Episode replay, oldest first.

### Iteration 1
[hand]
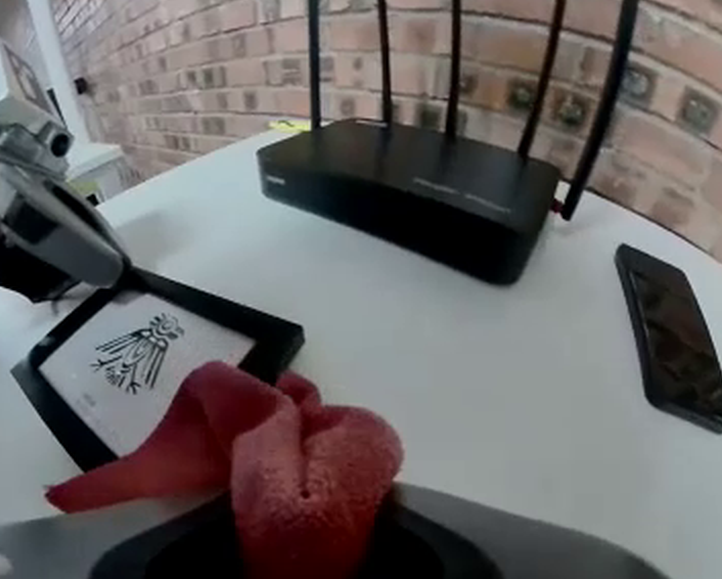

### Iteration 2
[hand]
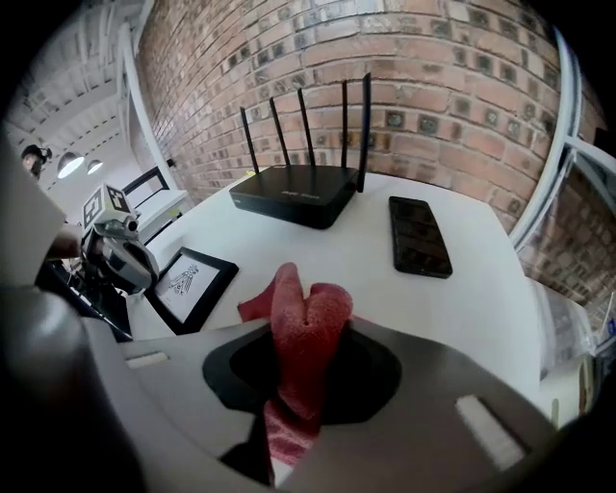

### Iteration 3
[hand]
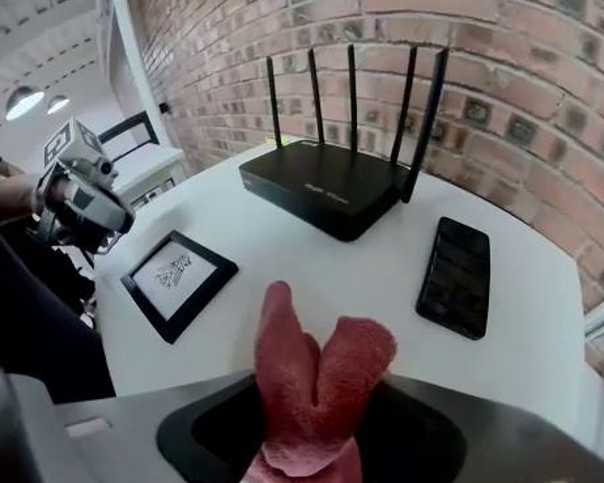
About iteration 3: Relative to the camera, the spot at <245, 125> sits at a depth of 75 centimetres.
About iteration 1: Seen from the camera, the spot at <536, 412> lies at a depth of 14 centimetres.
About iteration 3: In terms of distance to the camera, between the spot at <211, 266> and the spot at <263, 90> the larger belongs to the spot at <263, 90>.
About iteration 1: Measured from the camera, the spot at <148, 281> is 18 centimetres away.
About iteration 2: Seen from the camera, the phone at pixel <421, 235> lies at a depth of 18 centimetres.
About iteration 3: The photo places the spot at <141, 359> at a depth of 16 centimetres.
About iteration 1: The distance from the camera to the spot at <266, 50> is 51 centimetres.
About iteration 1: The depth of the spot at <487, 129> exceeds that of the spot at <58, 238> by 28 centimetres.
